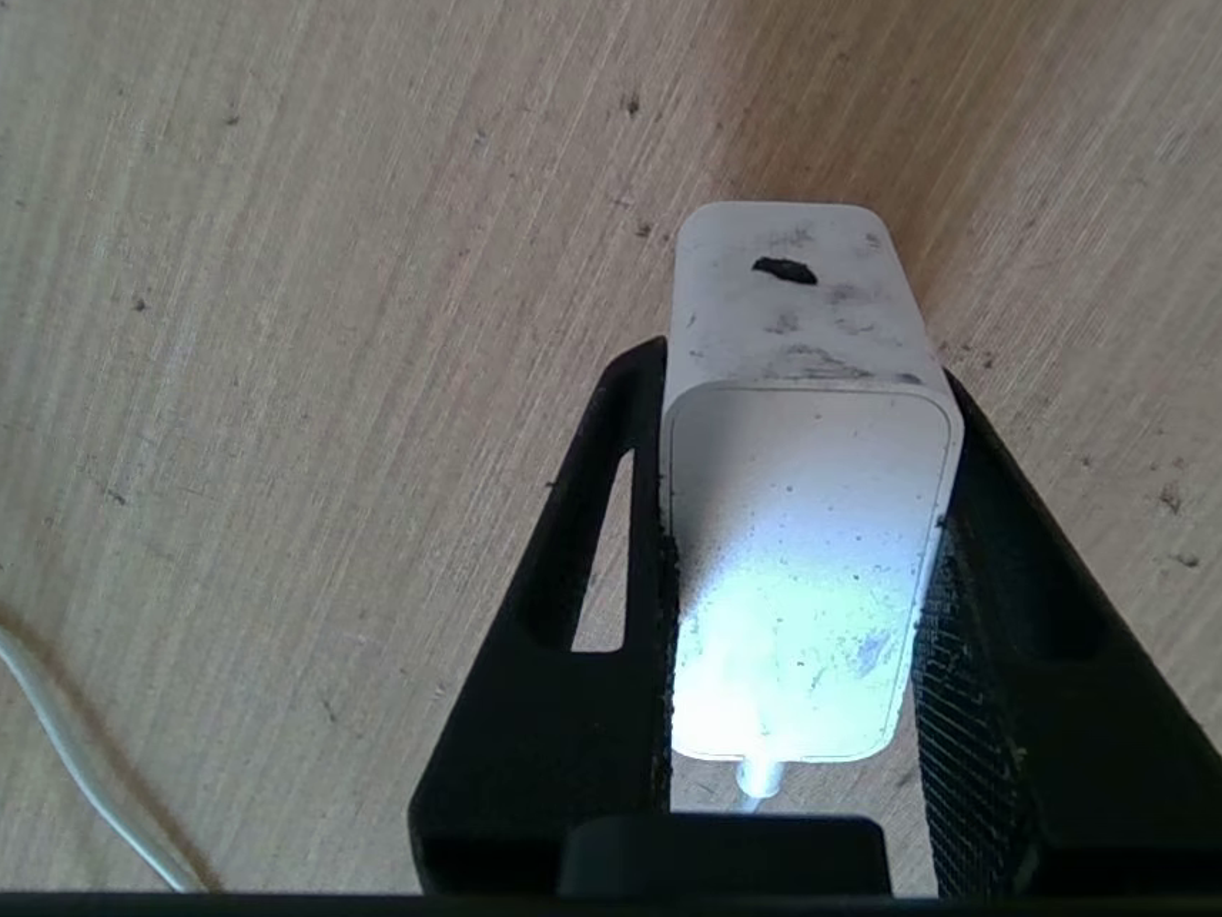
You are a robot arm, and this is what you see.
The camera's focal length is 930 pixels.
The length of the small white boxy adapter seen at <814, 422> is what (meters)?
roughly 0.071 m

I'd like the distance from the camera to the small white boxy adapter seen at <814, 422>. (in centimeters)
roughly 9.2 cm

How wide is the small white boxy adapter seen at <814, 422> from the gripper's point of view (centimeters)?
roughly 2.9 cm

